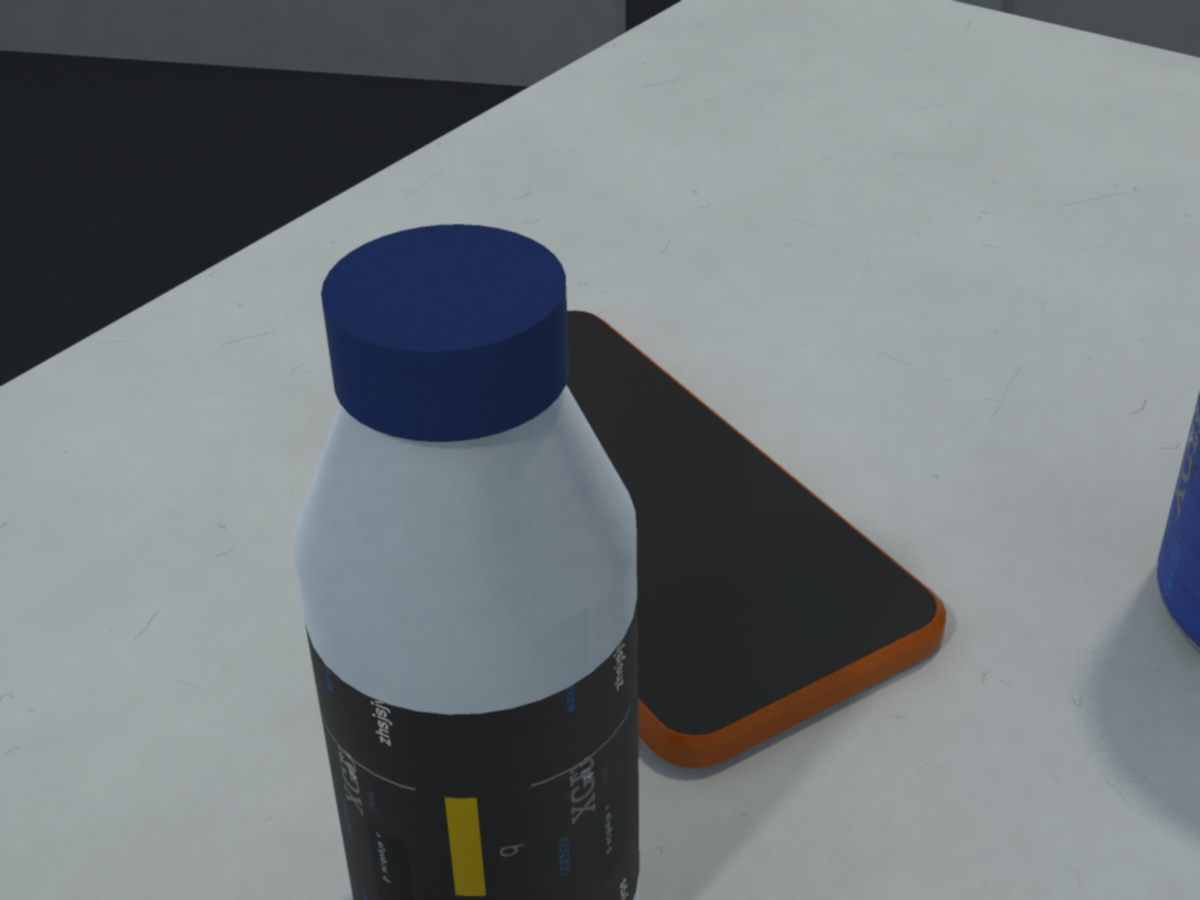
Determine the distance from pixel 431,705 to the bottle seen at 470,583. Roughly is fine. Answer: Around 20 mm.
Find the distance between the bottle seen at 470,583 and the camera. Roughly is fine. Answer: Maybe 202 mm.
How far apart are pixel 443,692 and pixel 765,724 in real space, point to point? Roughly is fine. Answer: Looks like 108 mm.
